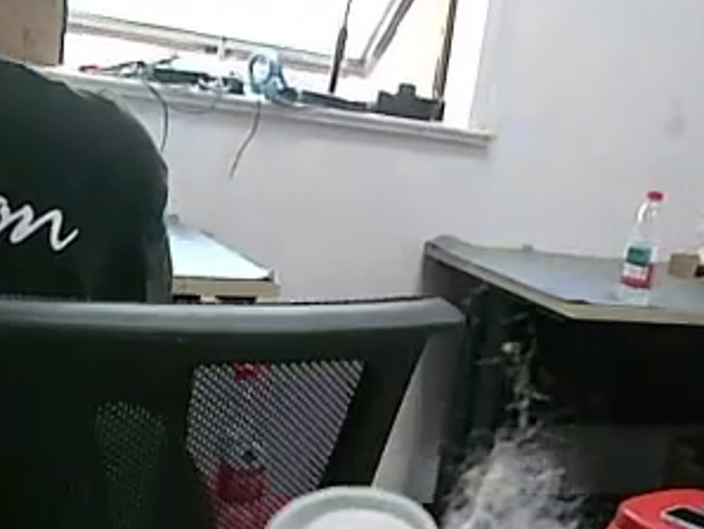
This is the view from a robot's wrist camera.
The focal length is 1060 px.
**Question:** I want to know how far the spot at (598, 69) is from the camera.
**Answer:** 7.6 feet

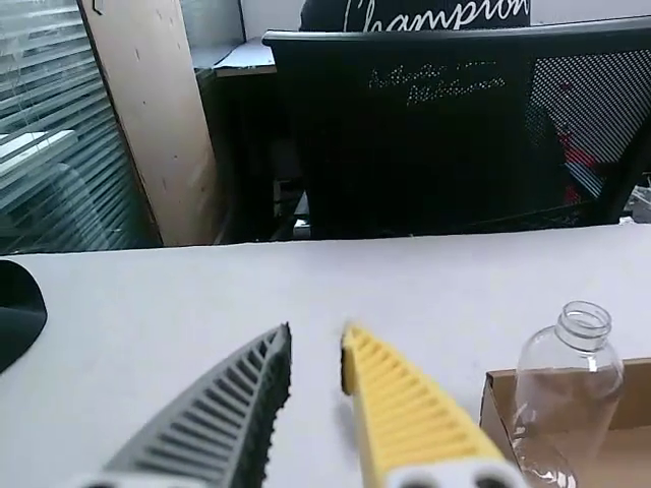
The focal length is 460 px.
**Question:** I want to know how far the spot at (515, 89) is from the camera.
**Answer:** 1.6 feet

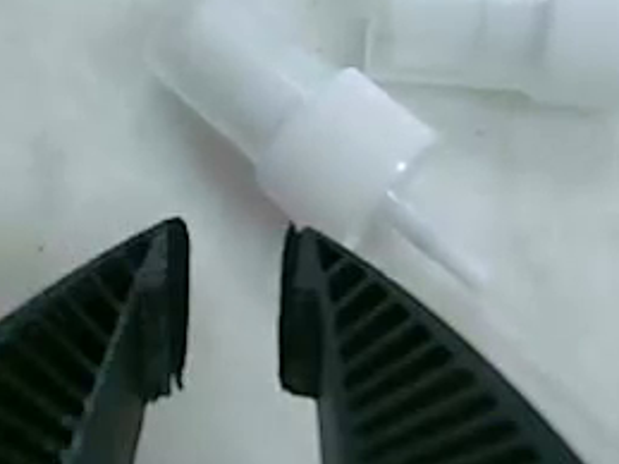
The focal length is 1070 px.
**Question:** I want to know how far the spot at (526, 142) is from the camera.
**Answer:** 0.6 feet

